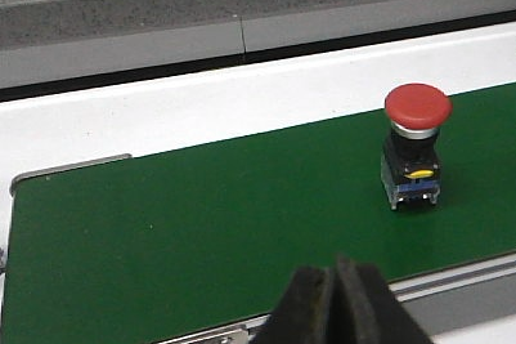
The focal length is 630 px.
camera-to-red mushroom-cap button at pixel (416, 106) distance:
13.7 inches
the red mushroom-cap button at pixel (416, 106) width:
1.4 inches
